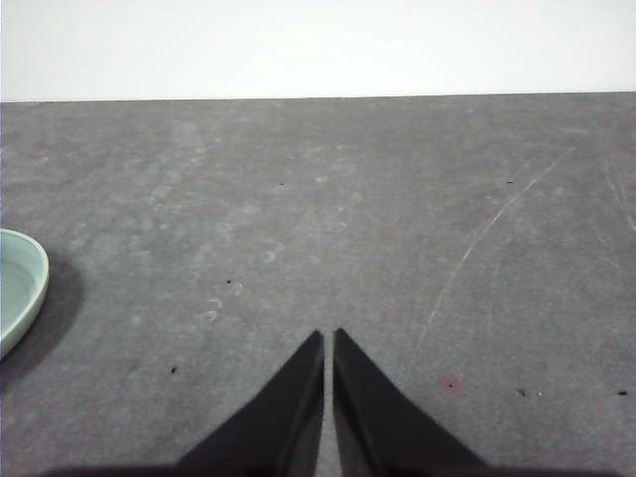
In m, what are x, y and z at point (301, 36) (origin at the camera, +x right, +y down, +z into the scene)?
(-0.035, -0.290, 0.648)

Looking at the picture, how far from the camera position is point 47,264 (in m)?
0.305

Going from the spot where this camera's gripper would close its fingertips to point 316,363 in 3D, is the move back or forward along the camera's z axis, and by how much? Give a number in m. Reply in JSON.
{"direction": "back", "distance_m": 0.023}

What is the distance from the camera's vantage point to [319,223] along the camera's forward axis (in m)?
0.395

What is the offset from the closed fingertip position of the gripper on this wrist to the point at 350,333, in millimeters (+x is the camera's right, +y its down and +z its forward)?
(14, 31, 159)

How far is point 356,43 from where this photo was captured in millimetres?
650

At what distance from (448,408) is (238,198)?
281 mm

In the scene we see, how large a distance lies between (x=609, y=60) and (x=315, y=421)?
746 mm

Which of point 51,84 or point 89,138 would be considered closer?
point 89,138

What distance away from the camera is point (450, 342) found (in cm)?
27.4

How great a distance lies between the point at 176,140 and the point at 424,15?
1.249 ft

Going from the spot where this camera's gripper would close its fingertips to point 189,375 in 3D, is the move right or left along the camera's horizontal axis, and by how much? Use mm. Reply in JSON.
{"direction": "left", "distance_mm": 79}

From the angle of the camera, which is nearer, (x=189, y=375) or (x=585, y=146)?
(x=189, y=375)

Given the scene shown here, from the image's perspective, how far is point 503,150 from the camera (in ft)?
1.673

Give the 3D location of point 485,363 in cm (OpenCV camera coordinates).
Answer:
(9.2, 7.3, 26.0)

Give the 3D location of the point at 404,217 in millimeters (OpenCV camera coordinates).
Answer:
(70, -18, 398)

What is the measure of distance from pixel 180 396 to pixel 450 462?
211 millimetres

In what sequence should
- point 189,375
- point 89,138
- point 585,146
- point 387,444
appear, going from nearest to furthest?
point 387,444, point 189,375, point 585,146, point 89,138

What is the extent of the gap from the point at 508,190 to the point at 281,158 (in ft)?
0.799

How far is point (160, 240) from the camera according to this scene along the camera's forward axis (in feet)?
1.234

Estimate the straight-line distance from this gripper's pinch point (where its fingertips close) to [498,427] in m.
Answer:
0.150

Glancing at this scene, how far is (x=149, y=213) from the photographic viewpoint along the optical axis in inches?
16.40

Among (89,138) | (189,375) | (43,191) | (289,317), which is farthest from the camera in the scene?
(89,138)

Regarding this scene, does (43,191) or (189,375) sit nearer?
(189,375)

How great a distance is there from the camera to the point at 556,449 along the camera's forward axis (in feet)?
0.706

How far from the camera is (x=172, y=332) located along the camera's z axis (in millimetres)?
285

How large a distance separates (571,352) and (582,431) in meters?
0.054
